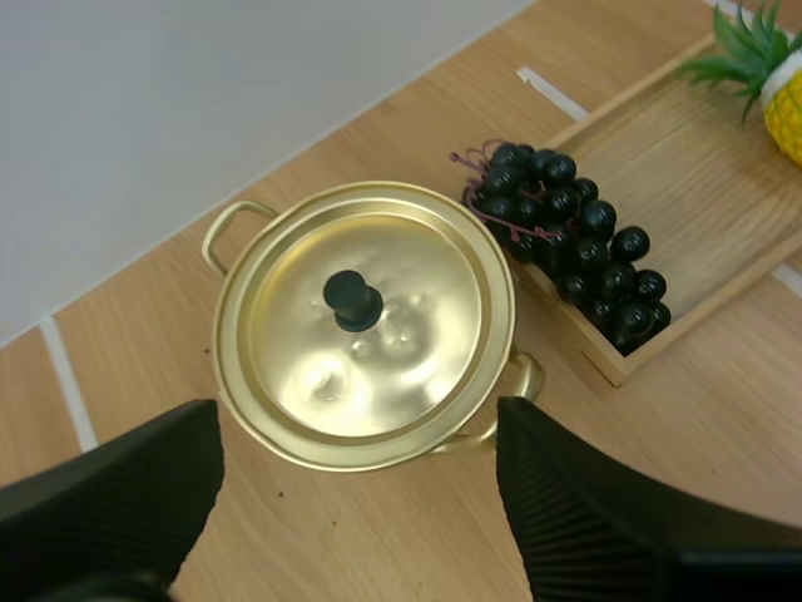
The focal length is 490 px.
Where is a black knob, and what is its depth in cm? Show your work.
Pixel: (357, 304)
Endpoints: (337, 272), (369, 326)
Span in the image = √((369 - 337)² + (326 - 272)²) = 63 px
Actual span ≈ 3.3 cm
Distance = focal length · actual span / span in the image = 490 · 3.3 / 63 = 25.7 cm
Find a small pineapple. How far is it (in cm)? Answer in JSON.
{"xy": [765, 62], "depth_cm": 30.9}
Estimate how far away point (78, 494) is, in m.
0.070
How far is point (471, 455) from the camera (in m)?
0.301
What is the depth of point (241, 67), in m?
0.342
